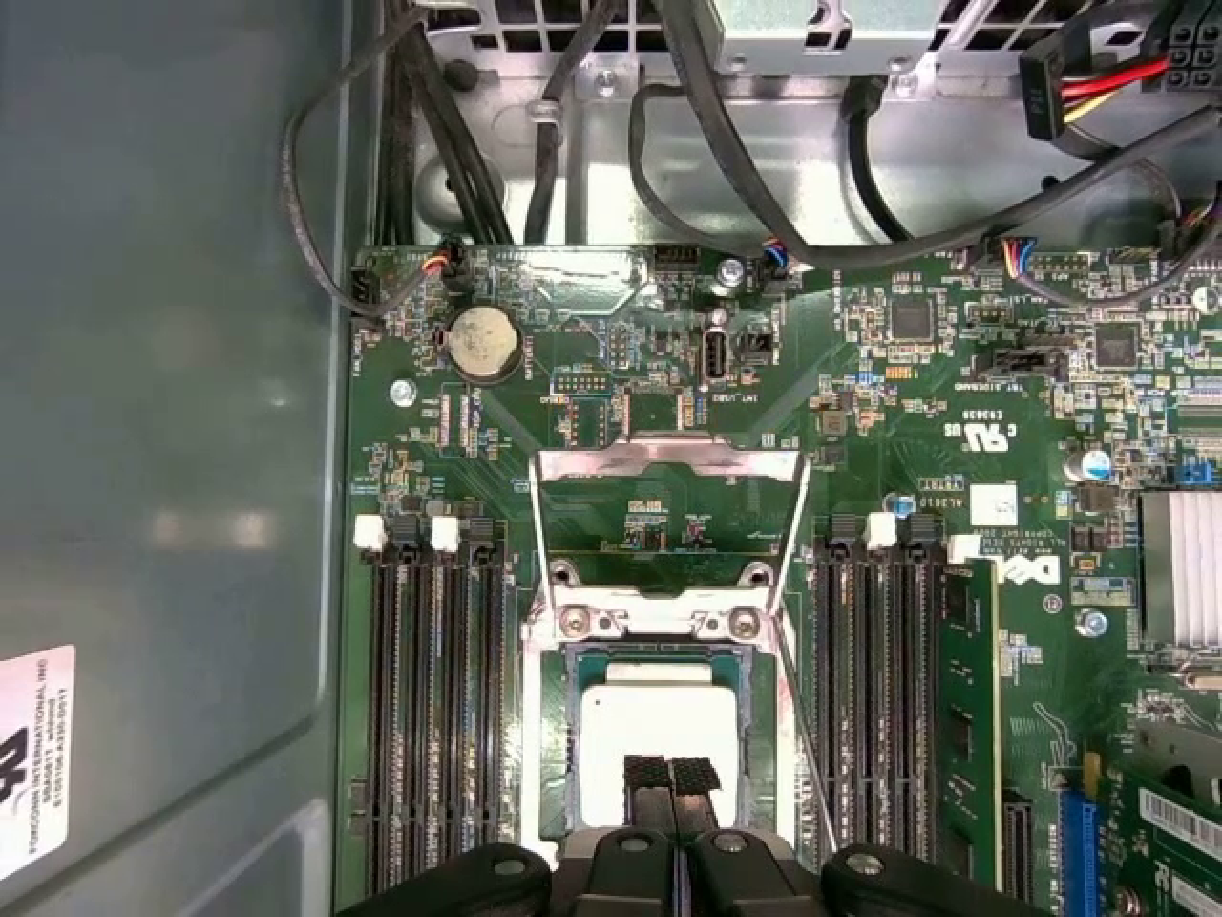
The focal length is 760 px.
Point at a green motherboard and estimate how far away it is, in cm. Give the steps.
Pixel: (961, 440)
Opposite edges: (346, 573), (1148, 585)
Apparent size = √((1148 - 346)² + (585 - 573)²) = 802 px
Actual size ≈ 22.6 cm
Depth = focal length · actual size / apparent size = 760 · 22.6 / 802 = 21.4 cm
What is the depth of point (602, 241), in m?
0.23
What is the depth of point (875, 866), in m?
0.09
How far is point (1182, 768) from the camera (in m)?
0.17
